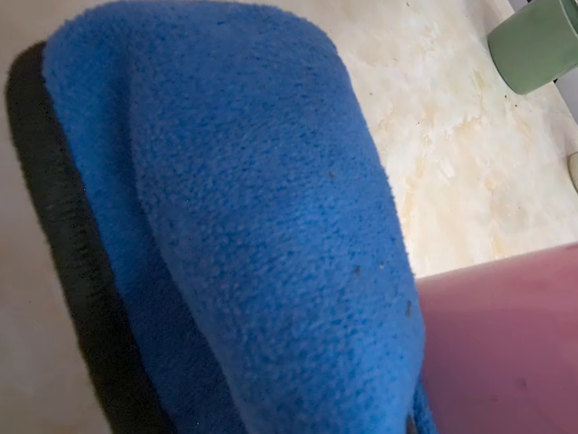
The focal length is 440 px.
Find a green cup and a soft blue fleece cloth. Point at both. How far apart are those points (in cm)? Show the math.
Green cup: at (542, 42), depth ≈ 42.7 cm
Soft blue fleece cloth: at (204, 99), depth ≈ 7.1 cm
Gap across the image ≈ 24.2 cm
Depth gap = 42.7 − 7.1 = 35.6 cm
Total distance = √(gap across the image² + depth gap²) = √(24.2² + 35.6²) = 43.0 cm
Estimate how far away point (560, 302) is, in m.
0.082
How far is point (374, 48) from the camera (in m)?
0.328
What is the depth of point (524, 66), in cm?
44.8
